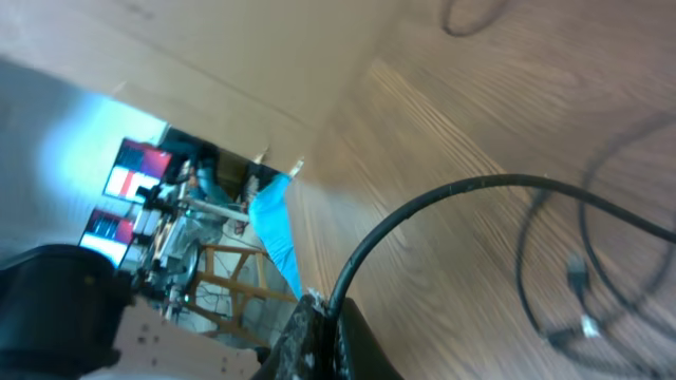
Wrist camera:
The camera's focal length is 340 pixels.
Guess how far the spot at pixel (657,145) is from the lens.
[A] 0.275 m
[B] 0.542 m
A
At what distance from the camera does the spot at pixel (444,249) appear?
[A] 0.060 m
[B] 0.412 m
[C] 0.114 m
[D] 0.216 m
B
Which is farther from the spot the photo was taken from, the spot at pixel (68,283) or the spot at pixel (424,23)?
[A] the spot at pixel (424,23)
[B] the spot at pixel (68,283)
A
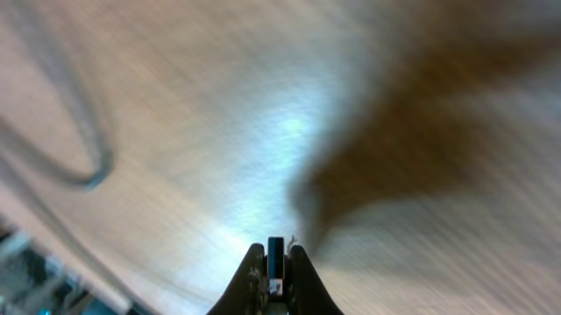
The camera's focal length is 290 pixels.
Guess how far the spot at pixel (70,16) is from the lens.
[A] 0.069 m
[B] 0.140 m
[C] 0.098 m
C
At what distance from the camera does the spot at pixel (513,129) appear?
[A] 0.115 m
[B] 0.219 m
[C] 0.061 m
C
Which is farther from the spot the photo was taken from, the spot at pixel (446,106) or the spot at pixel (108,265)?
[A] the spot at pixel (446,106)
[B] the spot at pixel (108,265)
B
